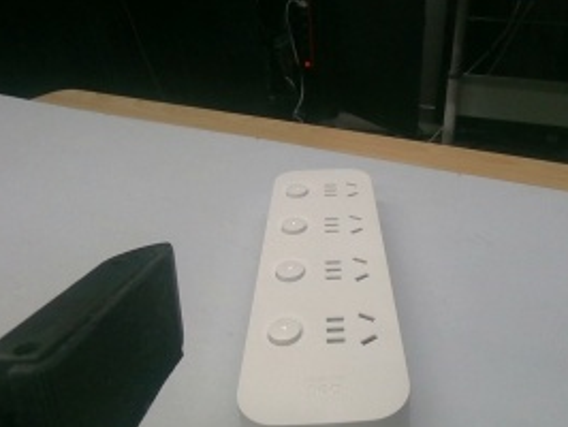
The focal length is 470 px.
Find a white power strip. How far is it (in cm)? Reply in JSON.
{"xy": [323, 389], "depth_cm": 17.9}
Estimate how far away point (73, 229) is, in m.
0.33
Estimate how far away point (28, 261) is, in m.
0.30
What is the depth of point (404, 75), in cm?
206.4
